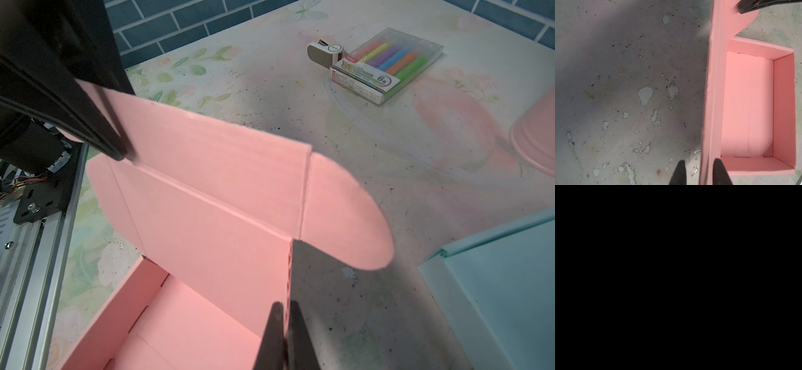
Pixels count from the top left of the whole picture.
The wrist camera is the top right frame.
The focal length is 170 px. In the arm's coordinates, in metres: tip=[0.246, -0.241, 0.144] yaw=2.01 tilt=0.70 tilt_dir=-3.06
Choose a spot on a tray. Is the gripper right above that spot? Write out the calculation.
Tray: at (749, 101)
Spot straight below the gripper: (666, 130)
Gap right in the image ≈ 0.121 m
Gap up in the image ≈ 0.032 m
Image right, in the arm's axes = (cos(yaw), sin(yaw)) = (cos(2.01), sin(2.01)) = (-0.425, 0.905)
Image up, in the arm's axes = (-sin(yaw), cos(yaw)) = (-0.905, -0.425)
Move = gap right × image right + gap up × image up = 0.121 × (-0.425, 0.905) + 0.032 × (-0.905, -0.425) = (-0.080, 0.096) m
Target = tip + move = (0.246, -0.241) + (-0.080, 0.096) = (0.166, -0.145) m
Length of the move = √((-0.080)² + 0.096²) = 0.125 m
Lined up (within 0.02 m)? 0.125 ≥ 0.02, so no
